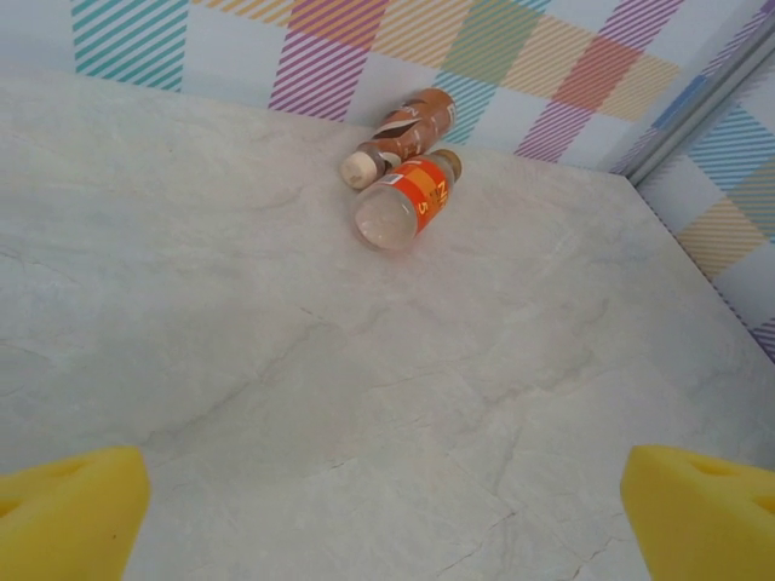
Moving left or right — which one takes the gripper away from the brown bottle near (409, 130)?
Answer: left
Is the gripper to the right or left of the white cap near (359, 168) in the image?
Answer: right
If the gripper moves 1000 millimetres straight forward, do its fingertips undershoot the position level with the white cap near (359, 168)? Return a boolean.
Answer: false
